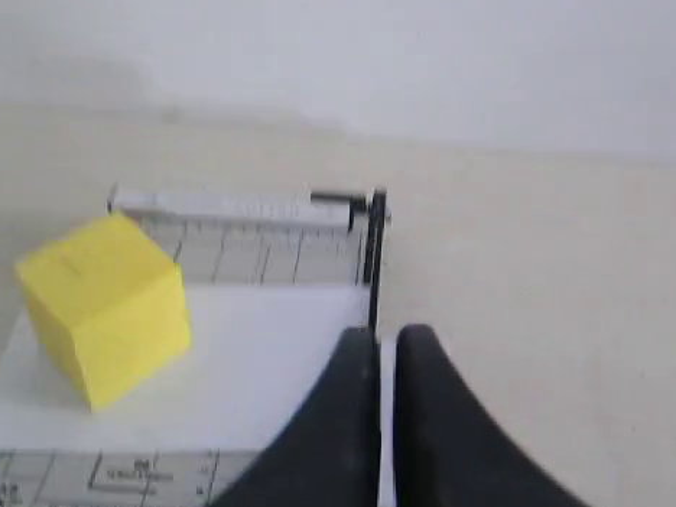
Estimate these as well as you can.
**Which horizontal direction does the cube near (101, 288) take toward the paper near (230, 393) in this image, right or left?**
Right.

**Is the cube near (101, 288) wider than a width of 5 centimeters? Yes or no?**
Yes.

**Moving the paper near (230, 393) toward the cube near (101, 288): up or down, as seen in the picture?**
Up.

